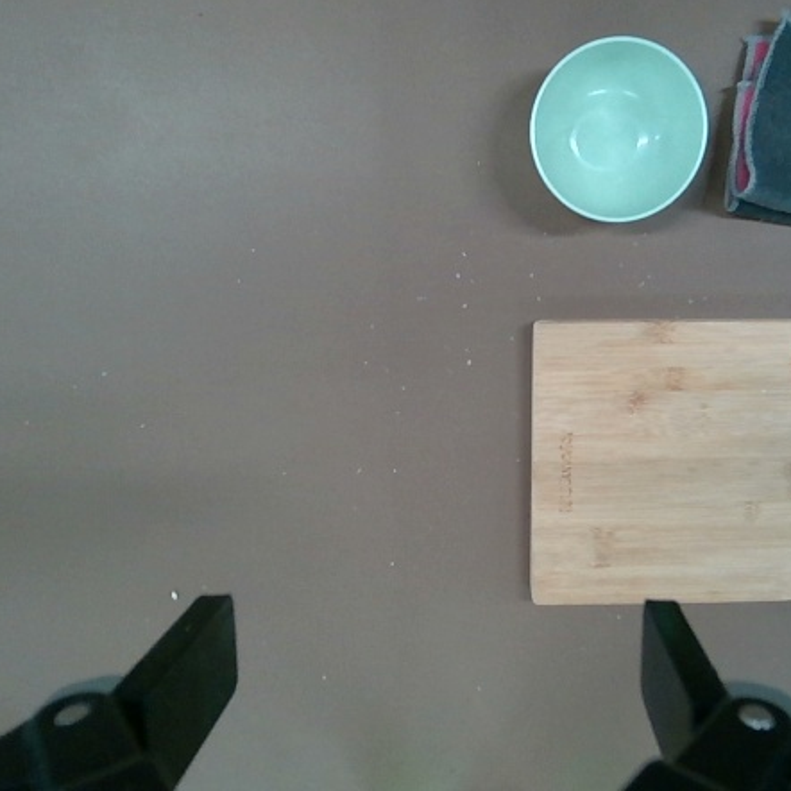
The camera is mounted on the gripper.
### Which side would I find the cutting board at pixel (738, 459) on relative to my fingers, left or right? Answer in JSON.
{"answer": "right"}

